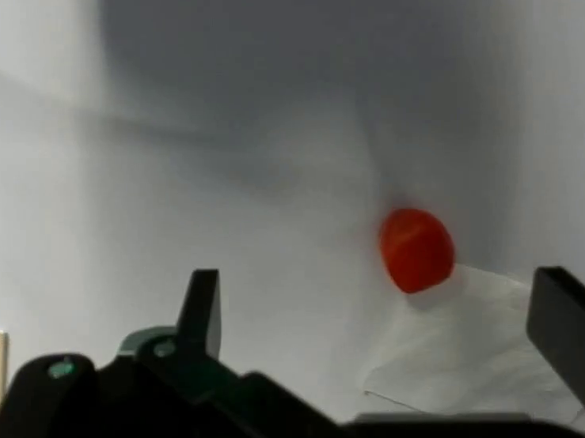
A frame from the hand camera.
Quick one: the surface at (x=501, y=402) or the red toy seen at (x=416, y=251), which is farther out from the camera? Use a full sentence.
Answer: Seen from the camera, of the red toy seen at (x=416, y=251) and the surface at (x=501, y=402) the further one is the surface at (x=501, y=402).
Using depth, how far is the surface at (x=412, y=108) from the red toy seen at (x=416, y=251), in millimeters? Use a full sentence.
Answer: The segment joining the surface at (x=412, y=108) and the red toy seen at (x=416, y=251) has a length of 100 mm.
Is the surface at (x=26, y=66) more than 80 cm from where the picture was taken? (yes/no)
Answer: No.
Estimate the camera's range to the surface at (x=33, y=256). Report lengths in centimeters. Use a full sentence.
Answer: The surface at (x=33, y=256) lies at roughly 44.4 cm from the camera.
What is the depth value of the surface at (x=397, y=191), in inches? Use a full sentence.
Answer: In this image, the depth of the surface at (x=397, y=191) is roughly 16.9 in.
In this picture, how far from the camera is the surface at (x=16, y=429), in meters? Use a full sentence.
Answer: The depth of the surface at (x=16, y=429) is 0.090 m.
